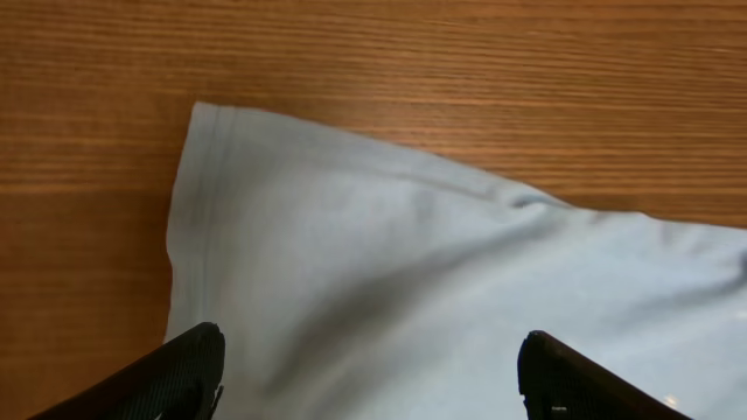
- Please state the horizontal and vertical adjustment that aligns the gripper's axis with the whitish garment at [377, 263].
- right by 0.1 inches; down by 1.0 inches
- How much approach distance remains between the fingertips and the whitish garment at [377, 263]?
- roughly 3.0 inches
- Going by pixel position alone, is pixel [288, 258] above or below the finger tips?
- above
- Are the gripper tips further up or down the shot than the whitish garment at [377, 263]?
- down
